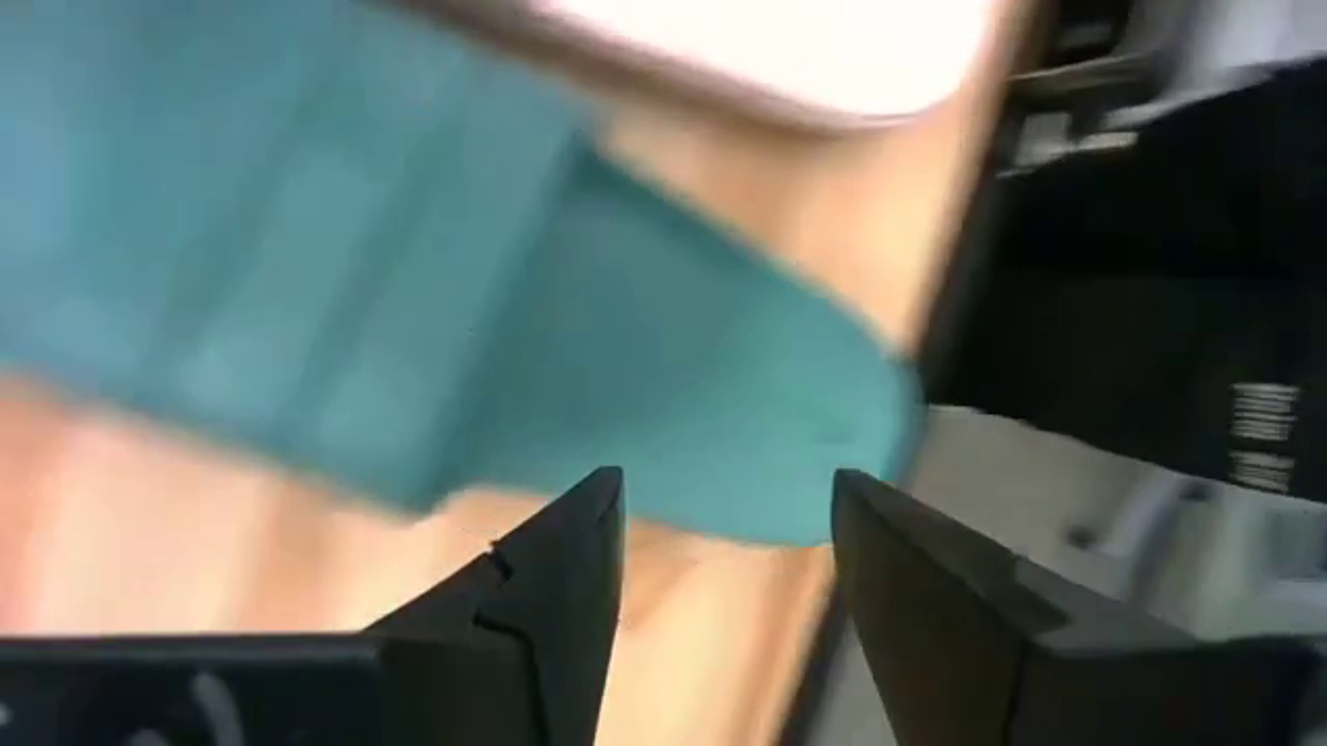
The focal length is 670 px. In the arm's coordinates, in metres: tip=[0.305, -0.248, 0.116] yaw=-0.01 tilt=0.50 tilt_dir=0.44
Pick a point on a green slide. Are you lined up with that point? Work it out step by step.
Green slide: pixel (620, 394)
Spot straight below the gripper: (565, 408)
Error right in the image ≈ 0.017 m
Error up in the image ≈ 0.003 m
Image right, in the arm's axes = (cos(yaw), sin(yaw)) = (cos(-0.01), sin(-0.01)) = (1.000, -0.010)
Image up, in the arm's axes = (-sin(yaw), cos(yaw)) = (0.010, 1.000)
Move = error right · image right + error up · image up = 0.017 · (1.000, -0.010) + 0.003 · (0.010, 1.000) = (0.017, 0.003) m
Target = tip + move = (0.305, -0.248) + (0.017, 0.003) = (0.322, -0.245) m
Length of the move = √(0.017² + 0.003²) = 0.017 m
Lined up (within 0.02 m)? 0.017 < 0.02, so yes
